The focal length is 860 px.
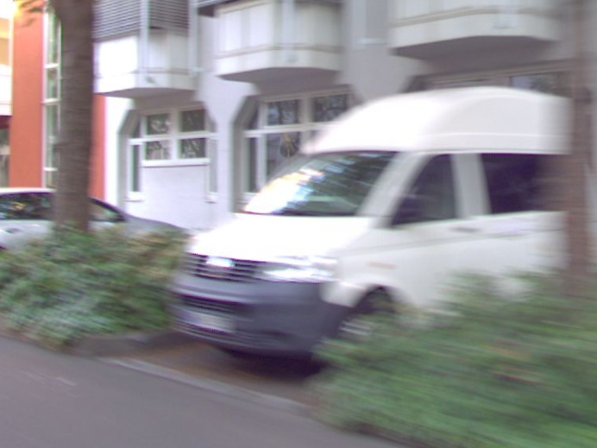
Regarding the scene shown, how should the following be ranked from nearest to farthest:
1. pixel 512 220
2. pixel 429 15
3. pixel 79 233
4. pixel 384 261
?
pixel 384 261
pixel 512 220
pixel 79 233
pixel 429 15

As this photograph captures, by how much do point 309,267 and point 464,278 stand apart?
161cm

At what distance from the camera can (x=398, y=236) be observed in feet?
22.7

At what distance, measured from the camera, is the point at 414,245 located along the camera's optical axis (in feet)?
23.0

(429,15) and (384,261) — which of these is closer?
(384,261)

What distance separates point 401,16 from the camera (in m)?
12.7

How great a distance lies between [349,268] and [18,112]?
72.8 feet

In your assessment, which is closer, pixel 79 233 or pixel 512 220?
pixel 512 220

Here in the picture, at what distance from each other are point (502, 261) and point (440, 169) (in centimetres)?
101

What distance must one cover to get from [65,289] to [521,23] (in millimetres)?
6632

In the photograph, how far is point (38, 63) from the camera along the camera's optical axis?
84.6 feet

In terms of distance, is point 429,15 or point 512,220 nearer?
point 512,220

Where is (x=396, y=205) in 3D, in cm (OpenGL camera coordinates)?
(97, 18, -838)

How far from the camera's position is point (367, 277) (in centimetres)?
671

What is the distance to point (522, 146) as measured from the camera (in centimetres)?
816

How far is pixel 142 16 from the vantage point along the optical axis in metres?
18.2

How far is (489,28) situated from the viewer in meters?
11.5

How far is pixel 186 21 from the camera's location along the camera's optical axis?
1891 cm

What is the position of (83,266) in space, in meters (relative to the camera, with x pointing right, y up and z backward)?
(-2.25, -0.42, -9.92)

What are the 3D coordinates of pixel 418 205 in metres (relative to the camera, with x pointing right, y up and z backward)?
(1.12, 0.16, -7.88)

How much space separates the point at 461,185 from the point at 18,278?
17.5 ft

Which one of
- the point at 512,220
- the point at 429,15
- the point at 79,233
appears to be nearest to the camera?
the point at 512,220

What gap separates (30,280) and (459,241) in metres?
5.16
